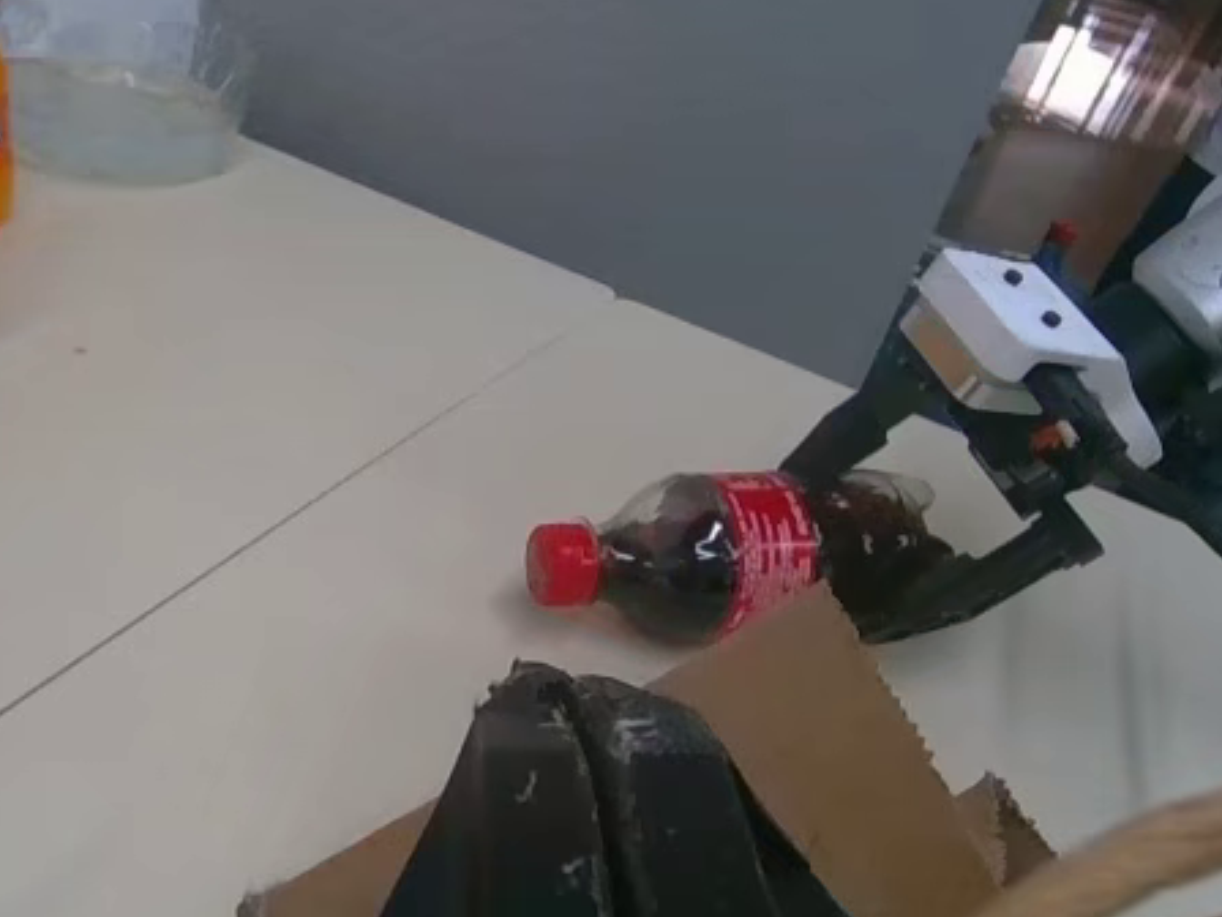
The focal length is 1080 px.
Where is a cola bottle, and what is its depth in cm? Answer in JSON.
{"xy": [705, 549], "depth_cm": 35.9}
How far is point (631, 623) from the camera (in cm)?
40.1
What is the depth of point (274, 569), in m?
0.394
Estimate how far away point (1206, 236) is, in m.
0.346
